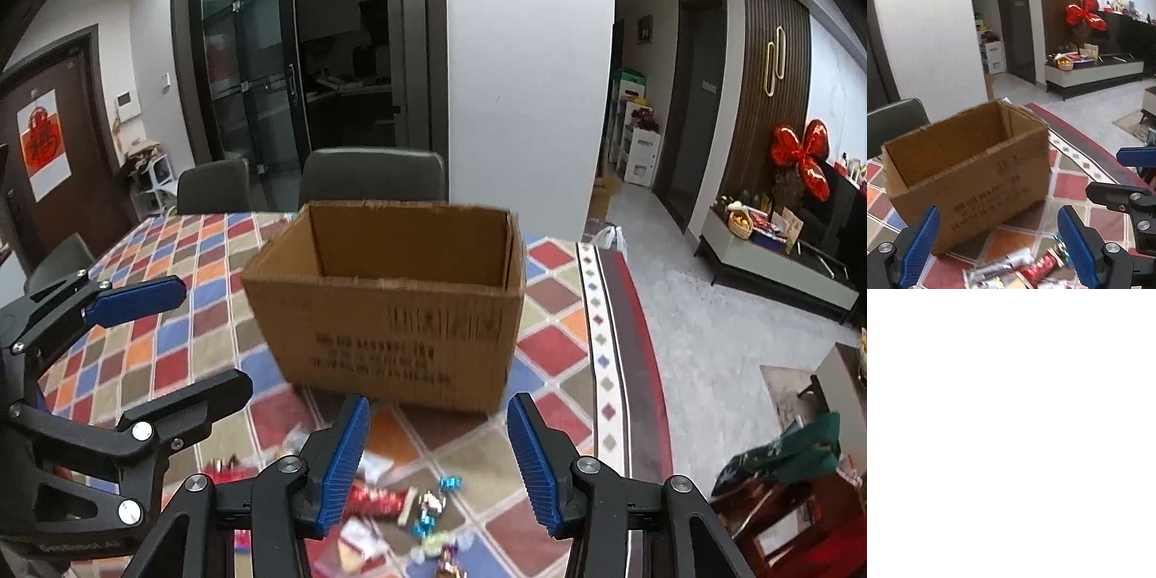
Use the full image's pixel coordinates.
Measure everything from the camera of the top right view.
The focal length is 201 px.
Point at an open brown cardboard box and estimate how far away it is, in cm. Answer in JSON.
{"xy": [968, 175], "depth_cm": 23.7}
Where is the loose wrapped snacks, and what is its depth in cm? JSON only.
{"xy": [1017, 280], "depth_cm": 24.4}
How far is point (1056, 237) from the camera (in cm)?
29.5
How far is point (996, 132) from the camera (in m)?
0.406
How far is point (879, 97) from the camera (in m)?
1.227
